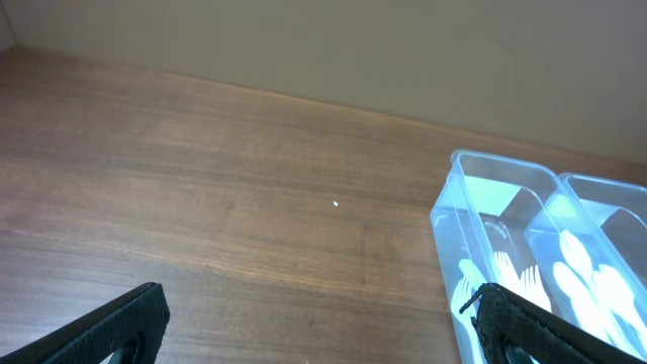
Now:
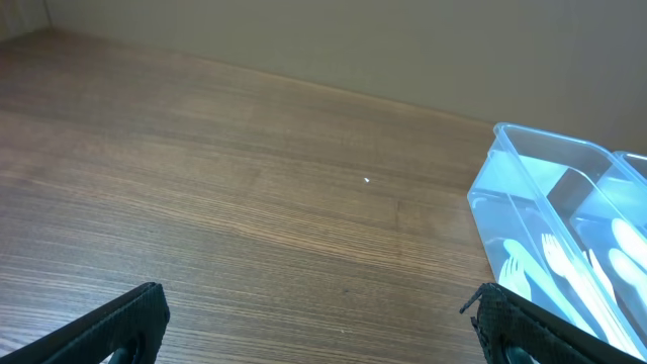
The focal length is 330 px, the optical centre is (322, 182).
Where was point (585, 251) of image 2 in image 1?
[532, 266]
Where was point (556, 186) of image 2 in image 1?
[511, 203]
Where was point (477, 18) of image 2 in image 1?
[443, 32]
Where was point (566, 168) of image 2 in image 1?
[519, 188]
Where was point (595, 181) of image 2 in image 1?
[544, 200]
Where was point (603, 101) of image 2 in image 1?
[565, 107]
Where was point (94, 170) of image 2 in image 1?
[73, 213]
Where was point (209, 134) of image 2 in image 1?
[184, 164]
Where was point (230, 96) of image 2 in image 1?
[204, 117]
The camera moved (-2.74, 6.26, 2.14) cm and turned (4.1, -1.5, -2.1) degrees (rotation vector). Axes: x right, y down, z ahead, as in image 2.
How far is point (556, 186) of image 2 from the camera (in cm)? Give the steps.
Match in image 1: (511, 203)
Lens distortion: small
With the camera's turn undone = (511, 203) rotated by (-4.1, 1.5, 2.1) degrees = (523, 235)
Parallax in y = 235 - 186 = 49 px
Pixels from centre = 235 - 182 = 53 px
Depth = (focal length * move down - pixels from centre * move ahead) / parallax = (330 * 6.26 - 53 * 2.14) / 49 = (2065.8 - 113.42) / 49 = 1952.38 / 49 = 39.8 cm
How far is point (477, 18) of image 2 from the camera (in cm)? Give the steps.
Match in image 1: (443, 32)
Lens distortion: small
With the camera's turn undone = (443, 32) rotated by (-4.1, 1.5, 2.1) degrees = (454, 63)
Parallax in y = 63 - 18 = 45 px
Pixels from centre = 63 - 182 = -119 px
Depth = (focal length * move down - pixels from centre * move ahead) / parallax = (330 * 6.26 - (-119) * 2.14) / 45 = (2065.8 - (-254.66)) / 45 = 2320.46 / 45 = 51.6 cm
